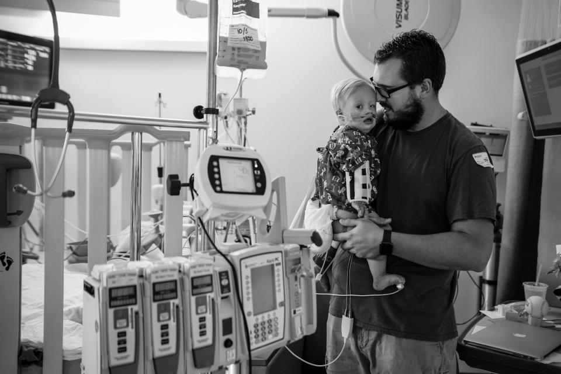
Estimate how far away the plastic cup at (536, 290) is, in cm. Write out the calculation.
Edges: (523, 287), (548, 287)
Physical size: about 11.6 cm
Size in the image = 548 - 523 = 25 px
Focal length: about 470 px
Depth = focal length * physical size / size in the image = 470 * 11.6 / 25 = 218.1 cm
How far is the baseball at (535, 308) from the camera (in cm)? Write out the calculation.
Edges: (524, 306), (548, 306)
Physical size: about 10.0 cm
Size in the image = 548 - 524 = 24 px
Depth = focal length * physical size / size in the image = 470 * 10.0 / 24 = 195.8 cm
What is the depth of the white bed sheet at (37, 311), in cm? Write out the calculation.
Edges: (64, 269), (65, 360)
Physical size: about 36.3 cm
Size in the image = sqrt((65 - 64)^2 + (360 - 269)^2) = 91 px
Depth = focal length * physical size / size in the image = 470 * 36.3 / 91 = 187.5 cm
